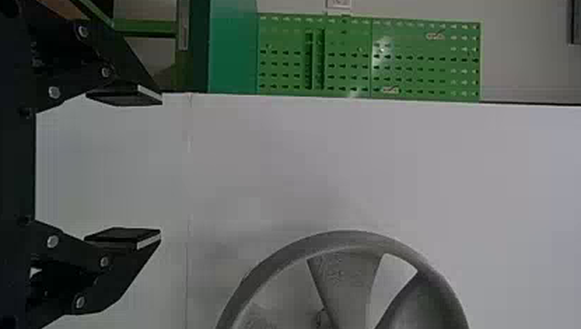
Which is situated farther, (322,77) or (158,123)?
(322,77)

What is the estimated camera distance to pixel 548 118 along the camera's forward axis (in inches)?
17.25

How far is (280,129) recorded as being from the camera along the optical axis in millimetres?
415

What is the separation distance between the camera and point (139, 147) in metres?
0.41

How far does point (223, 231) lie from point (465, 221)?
34.0 cm

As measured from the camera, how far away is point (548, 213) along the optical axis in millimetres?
436

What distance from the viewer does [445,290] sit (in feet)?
1.03

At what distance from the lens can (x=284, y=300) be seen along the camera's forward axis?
0.41m

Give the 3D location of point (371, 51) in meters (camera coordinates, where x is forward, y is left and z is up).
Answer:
(1.288, -0.346, 0.483)

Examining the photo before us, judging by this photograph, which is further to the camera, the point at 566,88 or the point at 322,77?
the point at 566,88

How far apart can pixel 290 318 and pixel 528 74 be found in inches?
63.47

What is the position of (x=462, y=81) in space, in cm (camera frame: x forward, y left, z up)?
(130.4, -74.3, 35.7)

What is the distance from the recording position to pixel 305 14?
1.28 metres

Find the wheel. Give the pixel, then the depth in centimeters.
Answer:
(346,283), 31.6 centimeters

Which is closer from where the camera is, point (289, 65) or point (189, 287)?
point (189, 287)

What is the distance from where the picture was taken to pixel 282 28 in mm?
1271

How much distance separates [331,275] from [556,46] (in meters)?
1.76

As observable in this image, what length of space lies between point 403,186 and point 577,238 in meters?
0.27
